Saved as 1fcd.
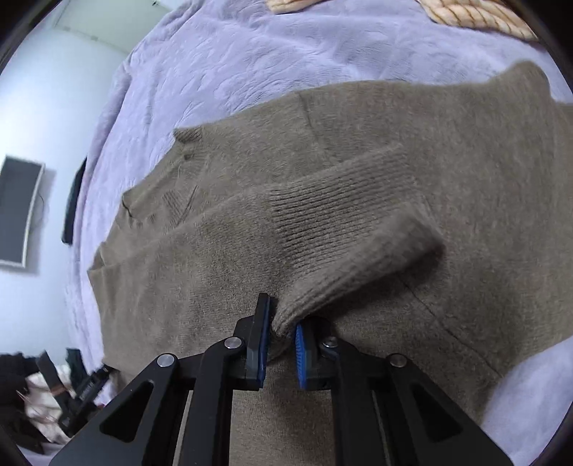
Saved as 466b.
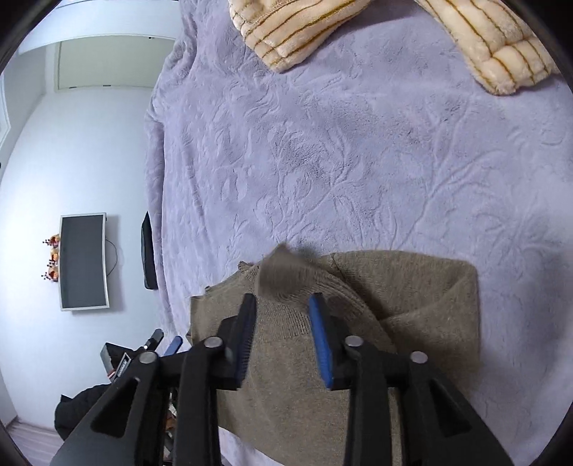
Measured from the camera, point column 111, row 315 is 1197 mm away.
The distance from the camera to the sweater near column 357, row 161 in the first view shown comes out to 96 mm.
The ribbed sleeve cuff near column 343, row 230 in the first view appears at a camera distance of 97 mm.
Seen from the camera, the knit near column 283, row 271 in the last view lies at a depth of 153 mm.
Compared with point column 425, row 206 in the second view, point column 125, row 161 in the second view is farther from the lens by 1417 mm.
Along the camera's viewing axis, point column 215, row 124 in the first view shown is 153 mm out.
